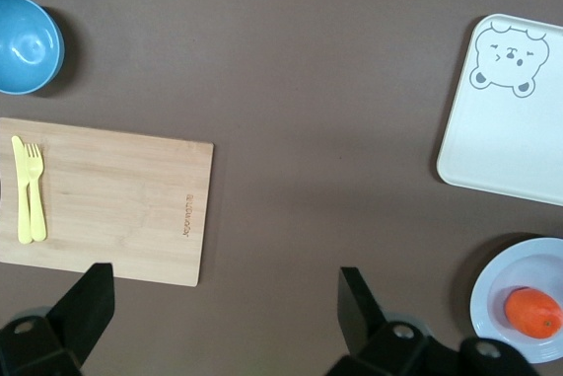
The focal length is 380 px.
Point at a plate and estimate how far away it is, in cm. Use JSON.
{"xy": [530, 263], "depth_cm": 61.9}
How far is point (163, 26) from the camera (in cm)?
57.1
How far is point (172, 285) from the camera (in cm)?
63.5
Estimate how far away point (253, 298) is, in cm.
64.0
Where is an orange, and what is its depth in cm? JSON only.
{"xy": [533, 312], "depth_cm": 58.2}
